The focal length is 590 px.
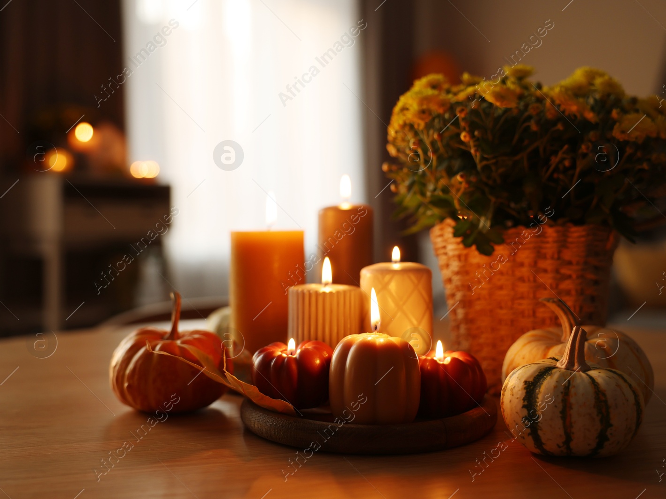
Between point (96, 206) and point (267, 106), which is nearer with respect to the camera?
point (96, 206)

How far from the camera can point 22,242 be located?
9.16 feet

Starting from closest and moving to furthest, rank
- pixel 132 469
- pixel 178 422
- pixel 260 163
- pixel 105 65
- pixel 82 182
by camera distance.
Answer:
pixel 132 469
pixel 178 422
pixel 82 182
pixel 105 65
pixel 260 163

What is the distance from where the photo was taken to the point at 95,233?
2.70m

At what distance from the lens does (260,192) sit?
12.1 feet

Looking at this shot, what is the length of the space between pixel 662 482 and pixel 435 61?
13.5 feet

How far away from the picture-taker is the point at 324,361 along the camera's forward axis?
0.63 metres

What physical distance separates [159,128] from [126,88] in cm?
28

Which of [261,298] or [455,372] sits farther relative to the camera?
[261,298]

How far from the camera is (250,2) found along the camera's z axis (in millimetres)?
3642

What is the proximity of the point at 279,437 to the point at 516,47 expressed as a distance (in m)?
3.72

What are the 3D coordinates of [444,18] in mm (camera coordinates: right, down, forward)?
(823, -1709, 4398)

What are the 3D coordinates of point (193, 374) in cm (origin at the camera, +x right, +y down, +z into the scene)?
(-16, 15, 69)

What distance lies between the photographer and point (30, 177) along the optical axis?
8.68 ft

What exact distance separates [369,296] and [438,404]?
17 cm

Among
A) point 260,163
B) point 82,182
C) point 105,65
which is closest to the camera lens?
point 82,182

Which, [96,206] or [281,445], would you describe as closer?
[281,445]

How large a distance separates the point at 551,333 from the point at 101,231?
245 cm

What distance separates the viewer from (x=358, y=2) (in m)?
4.23

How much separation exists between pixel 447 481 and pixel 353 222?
39cm

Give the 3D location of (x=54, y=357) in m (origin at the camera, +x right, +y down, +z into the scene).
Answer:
(-0.51, 0.20, 1.08)

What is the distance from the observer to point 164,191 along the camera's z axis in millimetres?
2919

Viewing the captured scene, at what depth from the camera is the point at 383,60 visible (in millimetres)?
4316
